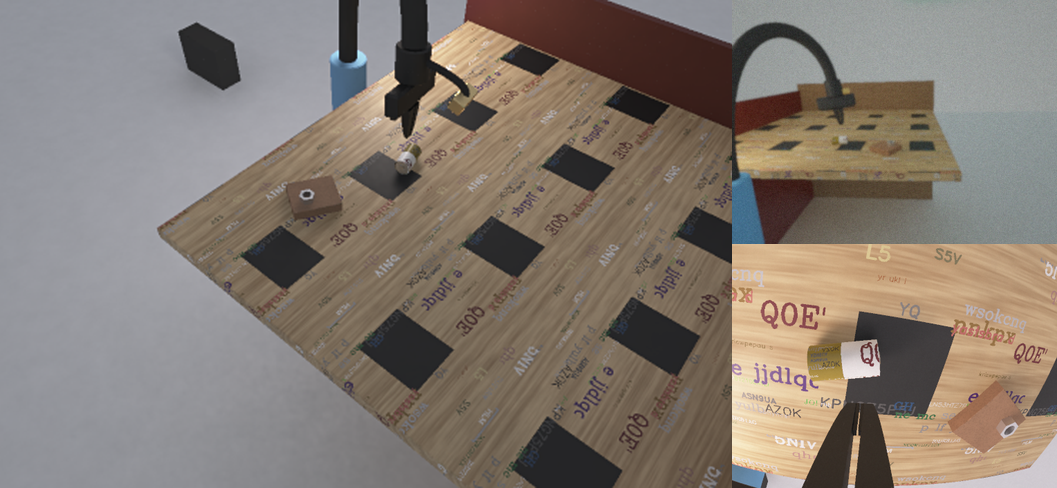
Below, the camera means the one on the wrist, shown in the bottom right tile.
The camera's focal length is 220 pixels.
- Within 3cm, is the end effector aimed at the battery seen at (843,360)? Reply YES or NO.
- YES
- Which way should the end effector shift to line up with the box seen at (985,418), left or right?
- Right
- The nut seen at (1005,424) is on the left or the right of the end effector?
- Right
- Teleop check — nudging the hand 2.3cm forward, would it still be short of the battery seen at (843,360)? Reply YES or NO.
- YES
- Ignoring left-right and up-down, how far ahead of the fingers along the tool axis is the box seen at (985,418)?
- Around 7.2cm
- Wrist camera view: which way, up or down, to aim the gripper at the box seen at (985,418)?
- Down
